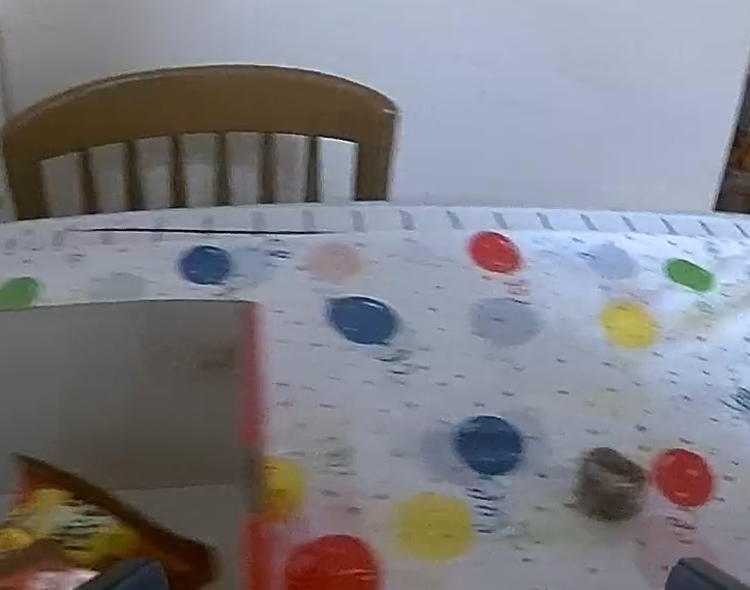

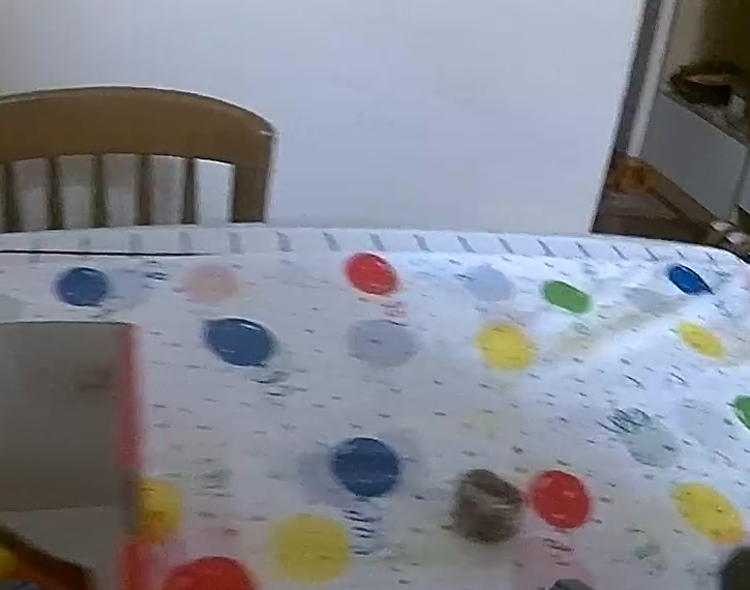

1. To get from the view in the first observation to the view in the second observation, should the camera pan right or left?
Right
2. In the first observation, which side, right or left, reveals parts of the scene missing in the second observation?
Left
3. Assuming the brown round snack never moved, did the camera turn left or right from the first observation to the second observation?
Right
